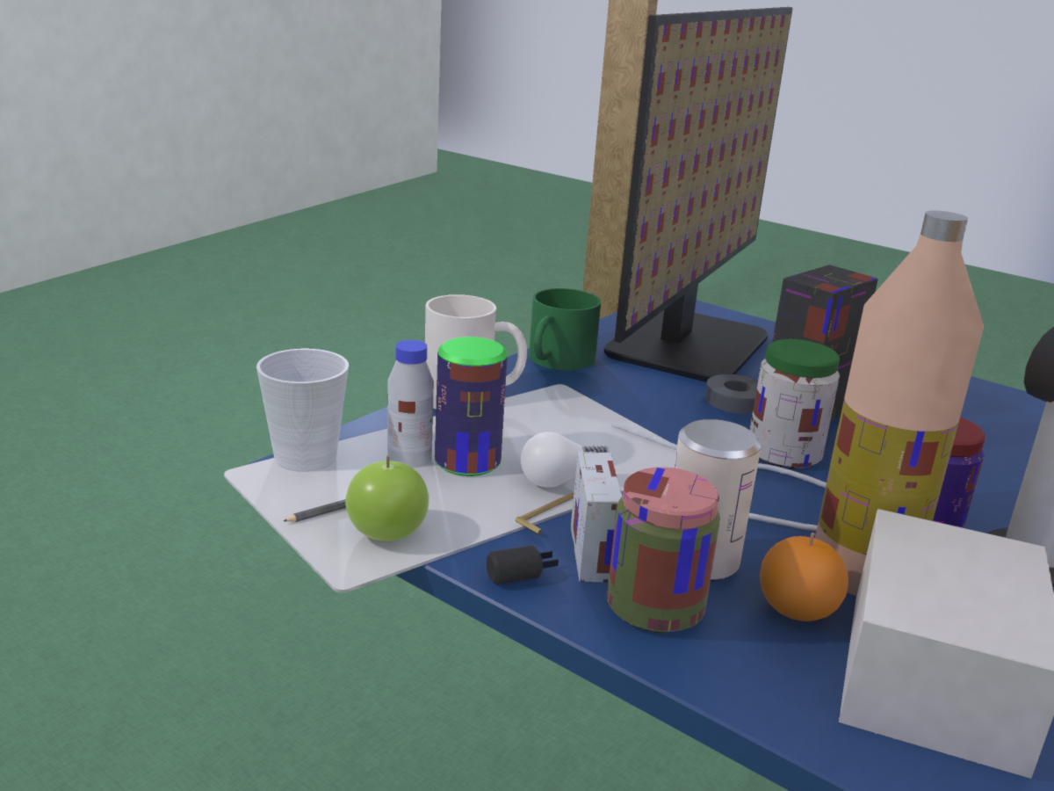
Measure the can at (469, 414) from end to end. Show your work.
Actual size ≈ 13.3 cm
Endpoints: (467, 476), (473, 337)
Apparent size = √((473 − 467)² + (476 − 337)²) = 139 px
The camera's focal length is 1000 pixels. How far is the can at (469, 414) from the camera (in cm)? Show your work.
Distance from the camera = focal length × actual size / apparent size = 1000 × 13.3 / 139 = 95.7 cm
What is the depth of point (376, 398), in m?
3.062
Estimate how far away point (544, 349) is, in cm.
123.1
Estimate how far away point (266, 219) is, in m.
4.893
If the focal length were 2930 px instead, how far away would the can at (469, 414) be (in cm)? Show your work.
Distance from the camera = focal length × actual size / apparent size = 2930 × 13.3 / 139 = 280.4 cm
